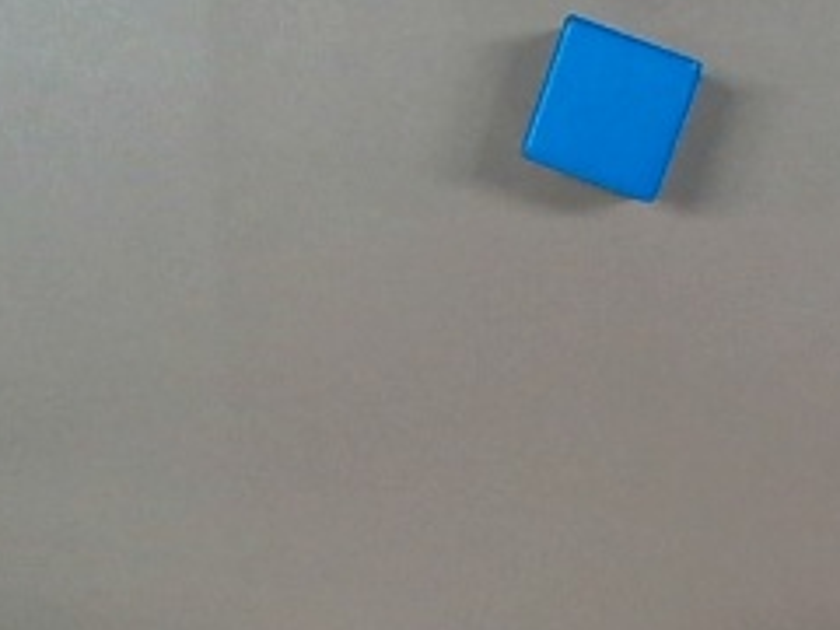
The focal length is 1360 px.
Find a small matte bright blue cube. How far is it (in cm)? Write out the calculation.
Position in the image: (621, 92)
Endpoints: (586, 179), (636, 40)
Size in the image = sqrt((636 - 586)^2 + (179 - 40)^2) = 148 px
True size ≈ 4.9 cm
Distance from the camera = focal length * true size / size in the image = 1360 * 4.9 / 148 = 45.0 cm
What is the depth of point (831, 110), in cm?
50.8
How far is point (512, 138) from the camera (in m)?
0.51
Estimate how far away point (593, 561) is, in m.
0.56
